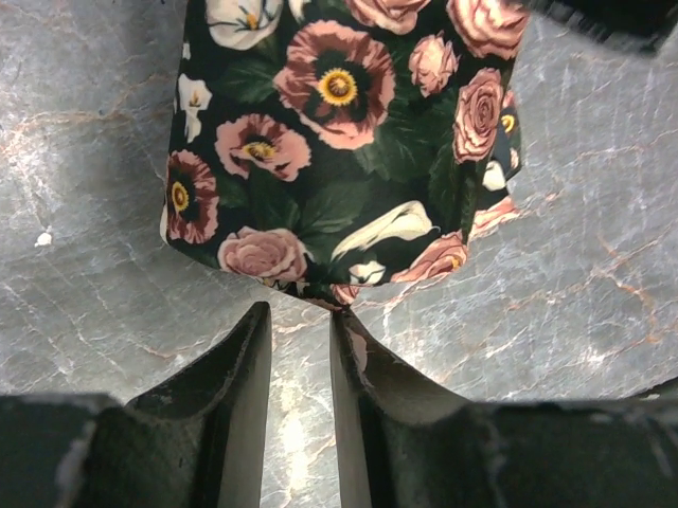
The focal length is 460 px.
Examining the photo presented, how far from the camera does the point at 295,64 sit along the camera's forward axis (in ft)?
0.278

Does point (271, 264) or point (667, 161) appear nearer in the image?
point (271, 264)

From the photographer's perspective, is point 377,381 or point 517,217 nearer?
point 377,381

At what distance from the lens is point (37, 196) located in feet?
0.386

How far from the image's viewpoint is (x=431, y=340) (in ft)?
0.661

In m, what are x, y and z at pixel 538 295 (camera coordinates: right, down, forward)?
(0.093, 0.020, 0.221)

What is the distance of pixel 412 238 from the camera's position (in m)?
0.102

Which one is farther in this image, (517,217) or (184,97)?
(517,217)

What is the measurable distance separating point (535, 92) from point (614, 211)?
0.267 ft

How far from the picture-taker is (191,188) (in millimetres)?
98

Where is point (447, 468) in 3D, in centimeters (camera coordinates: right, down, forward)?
(0.9, 1.8, 4.0)

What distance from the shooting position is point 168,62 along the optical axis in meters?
0.120

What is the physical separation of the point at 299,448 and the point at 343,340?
0.347 feet

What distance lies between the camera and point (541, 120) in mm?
183

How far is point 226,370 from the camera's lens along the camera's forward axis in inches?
3.47

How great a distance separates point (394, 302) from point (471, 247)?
0.040 meters

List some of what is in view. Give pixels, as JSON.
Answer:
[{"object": "tie", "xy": [336, 138]}]
